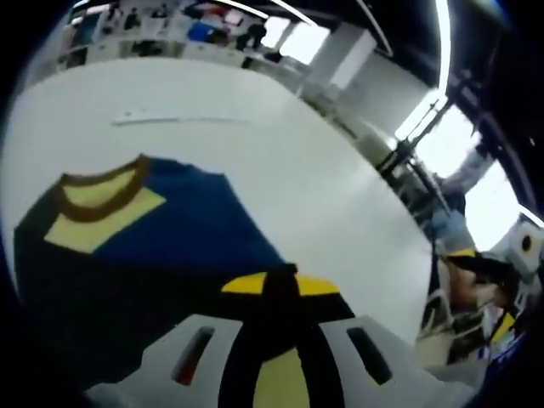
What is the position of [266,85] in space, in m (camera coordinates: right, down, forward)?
(-0.056, -0.509, 0.694)

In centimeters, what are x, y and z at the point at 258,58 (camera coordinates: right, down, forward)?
(-27.2, -190.6, 189.1)

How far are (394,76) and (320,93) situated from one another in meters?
2.44

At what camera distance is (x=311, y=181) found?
12.74 inches

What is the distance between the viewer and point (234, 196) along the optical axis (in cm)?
21.0

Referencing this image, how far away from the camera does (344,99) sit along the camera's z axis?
4066 millimetres

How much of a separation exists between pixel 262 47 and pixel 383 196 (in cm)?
343.3

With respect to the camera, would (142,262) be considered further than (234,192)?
No

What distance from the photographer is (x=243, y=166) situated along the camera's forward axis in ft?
0.86

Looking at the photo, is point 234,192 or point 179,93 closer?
point 234,192

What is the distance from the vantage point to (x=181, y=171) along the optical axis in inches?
7.46

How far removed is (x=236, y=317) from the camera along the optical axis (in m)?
0.06

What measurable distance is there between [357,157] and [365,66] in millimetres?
4832

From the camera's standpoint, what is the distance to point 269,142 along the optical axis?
34.4 cm

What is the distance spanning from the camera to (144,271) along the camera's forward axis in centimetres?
10.8

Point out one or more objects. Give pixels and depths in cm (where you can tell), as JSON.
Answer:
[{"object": "dark blue garment", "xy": [178, 229], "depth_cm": 14.9}, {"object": "white table", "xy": [297, 161], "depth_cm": 34.8}, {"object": "brown collar", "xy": [99, 190]}]

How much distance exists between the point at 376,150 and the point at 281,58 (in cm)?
199.1

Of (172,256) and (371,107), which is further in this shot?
(371,107)
